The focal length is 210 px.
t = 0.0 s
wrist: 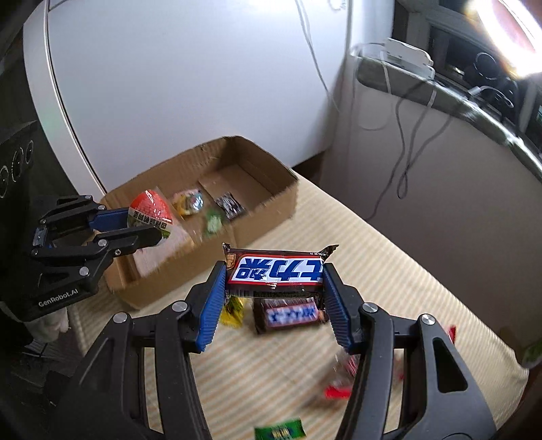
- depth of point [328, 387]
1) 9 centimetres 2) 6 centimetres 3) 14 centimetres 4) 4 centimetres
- 3
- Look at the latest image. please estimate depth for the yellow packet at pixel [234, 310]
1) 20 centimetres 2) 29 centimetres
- 1
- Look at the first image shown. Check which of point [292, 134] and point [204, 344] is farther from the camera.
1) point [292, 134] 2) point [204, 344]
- 1
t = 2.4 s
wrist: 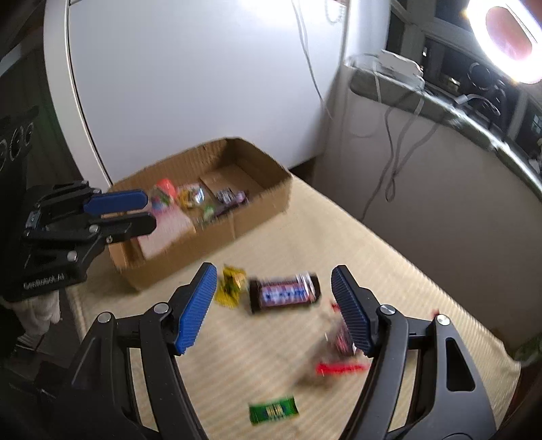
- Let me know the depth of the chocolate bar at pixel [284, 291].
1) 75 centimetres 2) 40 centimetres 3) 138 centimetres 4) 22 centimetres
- 4
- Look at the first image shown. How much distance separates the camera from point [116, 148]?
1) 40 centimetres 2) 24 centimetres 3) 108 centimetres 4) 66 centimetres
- 2
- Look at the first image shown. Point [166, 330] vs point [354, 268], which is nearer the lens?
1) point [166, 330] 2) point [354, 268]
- 1
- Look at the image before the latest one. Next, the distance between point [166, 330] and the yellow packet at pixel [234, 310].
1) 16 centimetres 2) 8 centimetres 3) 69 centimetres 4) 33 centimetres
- 1
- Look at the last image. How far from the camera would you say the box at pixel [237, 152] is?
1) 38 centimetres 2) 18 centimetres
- 1
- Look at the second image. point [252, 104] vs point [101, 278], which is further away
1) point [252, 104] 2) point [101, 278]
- 1
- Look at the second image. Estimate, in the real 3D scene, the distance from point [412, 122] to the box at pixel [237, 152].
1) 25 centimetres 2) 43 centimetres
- 2
